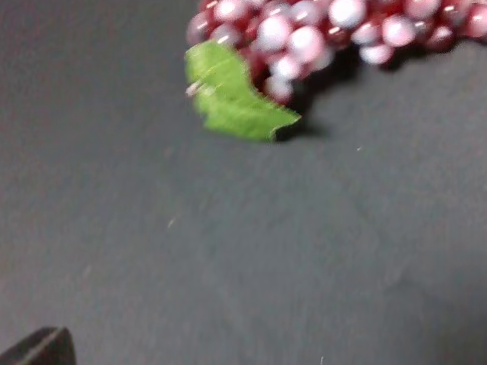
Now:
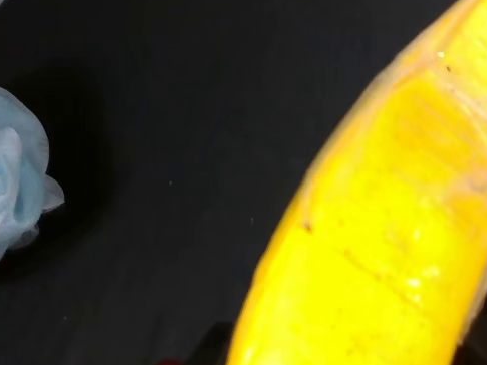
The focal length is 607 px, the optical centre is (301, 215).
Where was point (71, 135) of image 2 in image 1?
out of view
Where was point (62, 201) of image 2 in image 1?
out of view
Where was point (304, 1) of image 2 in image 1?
out of view
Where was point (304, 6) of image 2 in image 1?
out of view
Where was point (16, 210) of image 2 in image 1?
out of view
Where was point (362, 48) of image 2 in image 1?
out of view
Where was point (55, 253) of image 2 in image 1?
out of view
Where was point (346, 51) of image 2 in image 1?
out of view
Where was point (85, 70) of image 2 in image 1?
out of view
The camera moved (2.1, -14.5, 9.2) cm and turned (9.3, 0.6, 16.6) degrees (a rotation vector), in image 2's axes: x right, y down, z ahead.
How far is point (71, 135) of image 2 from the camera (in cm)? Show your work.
Match in image 1: out of view, so can't triangulate
Depth: about 34.8 cm
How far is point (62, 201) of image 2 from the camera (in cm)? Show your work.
Match in image 1: out of view, so can't triangulate
Depth: about 32.5 cm
